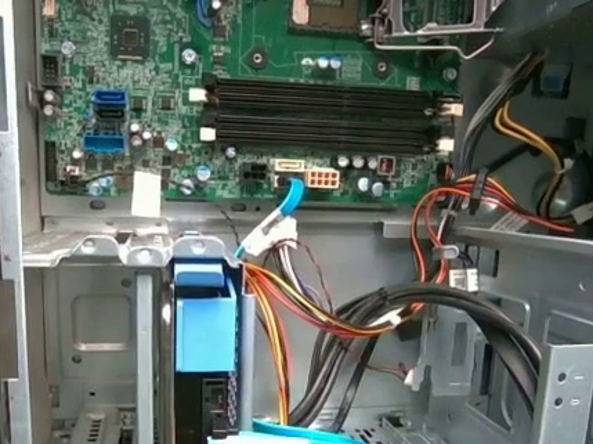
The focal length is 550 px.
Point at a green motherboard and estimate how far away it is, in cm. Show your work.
Location: (141, 26)
Edges: (40, 78), (455, 78)
Apparent size = 455 - 40 = 415 px
Physical size: about 24.2 cm
Depth = focal length * physical size / apparent size = 550 * 24.2 / 415 = 32.1 cm
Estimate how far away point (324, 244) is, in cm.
35.4
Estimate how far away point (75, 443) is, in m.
0.301
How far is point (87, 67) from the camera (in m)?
0.298
